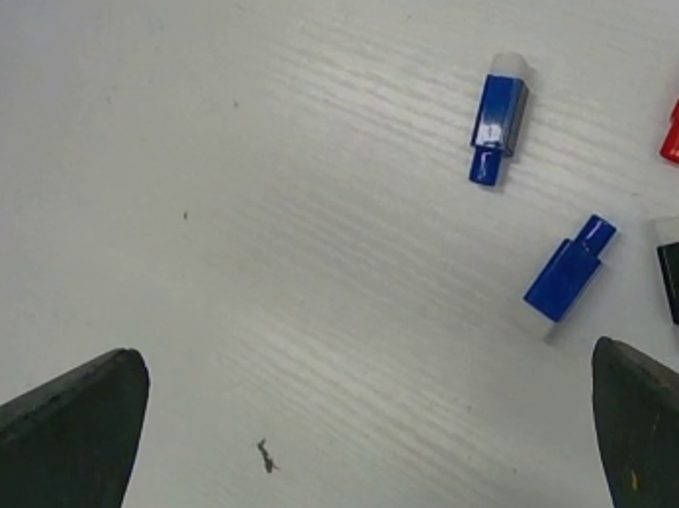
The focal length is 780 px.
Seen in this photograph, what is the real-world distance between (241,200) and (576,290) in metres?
0.123

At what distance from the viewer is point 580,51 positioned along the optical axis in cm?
23.4

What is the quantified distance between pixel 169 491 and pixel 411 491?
94 mm

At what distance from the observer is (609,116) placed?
229 millimetres

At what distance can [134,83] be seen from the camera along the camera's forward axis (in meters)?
0.303

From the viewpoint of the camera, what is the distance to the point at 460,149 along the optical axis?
9.78 inches

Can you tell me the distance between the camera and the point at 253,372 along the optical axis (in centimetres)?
27.5

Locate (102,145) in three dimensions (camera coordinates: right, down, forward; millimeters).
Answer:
(-92, -42, 307)

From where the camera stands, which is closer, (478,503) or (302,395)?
(478,503)

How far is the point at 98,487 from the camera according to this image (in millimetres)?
126

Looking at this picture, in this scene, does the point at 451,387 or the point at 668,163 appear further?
the point at 451,387

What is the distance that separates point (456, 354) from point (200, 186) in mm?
113

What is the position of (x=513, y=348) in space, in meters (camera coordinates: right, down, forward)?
(0.054, 0.030, 0.238)

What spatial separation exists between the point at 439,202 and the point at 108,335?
13.9 cm

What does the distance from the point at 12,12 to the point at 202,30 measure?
9.5cm

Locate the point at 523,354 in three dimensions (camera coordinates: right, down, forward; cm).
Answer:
(5.7, 3.1, 23.6)

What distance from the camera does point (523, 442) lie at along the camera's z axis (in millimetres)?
235

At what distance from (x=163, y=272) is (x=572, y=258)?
0.151 meters

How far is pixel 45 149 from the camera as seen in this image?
1.046 ft

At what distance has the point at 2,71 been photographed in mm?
330

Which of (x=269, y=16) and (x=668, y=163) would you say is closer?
(x=668, y=163)

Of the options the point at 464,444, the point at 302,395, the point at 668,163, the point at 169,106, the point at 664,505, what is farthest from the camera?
the point at 169,106

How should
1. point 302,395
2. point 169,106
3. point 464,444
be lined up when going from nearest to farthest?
point 464,444, point 302,395, point 169,106
